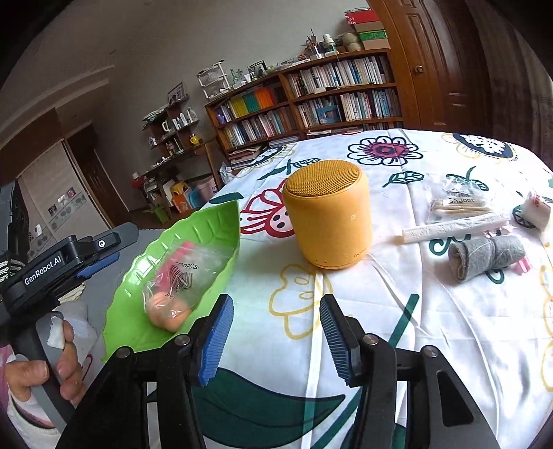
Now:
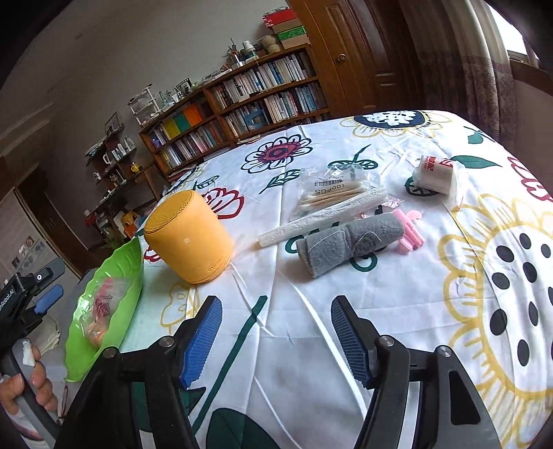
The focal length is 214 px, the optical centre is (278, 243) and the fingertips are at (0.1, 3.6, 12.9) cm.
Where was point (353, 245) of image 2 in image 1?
[495, 258]
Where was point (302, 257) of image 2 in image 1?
[461, 261]
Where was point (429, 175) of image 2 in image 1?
[533, 210]
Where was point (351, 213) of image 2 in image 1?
[483, 228]
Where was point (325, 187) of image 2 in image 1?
[456, 197]
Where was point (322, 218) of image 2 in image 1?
[463, 227]
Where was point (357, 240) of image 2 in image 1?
[499, 254]
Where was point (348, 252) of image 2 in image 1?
[490, 264]
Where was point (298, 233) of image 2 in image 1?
[439, 237]
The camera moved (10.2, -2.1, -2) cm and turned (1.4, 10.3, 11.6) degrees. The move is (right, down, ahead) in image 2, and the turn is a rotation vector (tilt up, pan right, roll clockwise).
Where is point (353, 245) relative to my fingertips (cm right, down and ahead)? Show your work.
Same point in image 1: (495, 258)
Lens distortion: too large to triangulate
Depth ≈ 15.8 cm
Right of the camera ≈ 5.8 cm
Down from the camera ≈ 0.2 cm
Offset = (right, down, depth) - fingertips = (5.8, 0.2, 15.8) - (0.1, 3.6, 12.9) = (5.7, -3.4, 2.9) cm
Between the fingers? no
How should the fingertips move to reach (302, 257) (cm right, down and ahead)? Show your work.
Same point in image 1: (461, 261)
Lens distortion: too large to triangulate
Depth ≈ 16.5 cm
Right of the camera = (x - centre x) * depth / focal length = (302 - 278) * 16.5 / 214 = 1.9 cm
Down from the camera = (y - centre y) * depth / focal length = (257 - 243) * 16.5 / 214 = 1.1 cm
Offset = (right, down, depth) - fingertips = (1.9, 1.1, 16.5) - (0.1, 3.6, 12.9) = (1.8, -2.5, 3.6) cm
Between the fingers? no
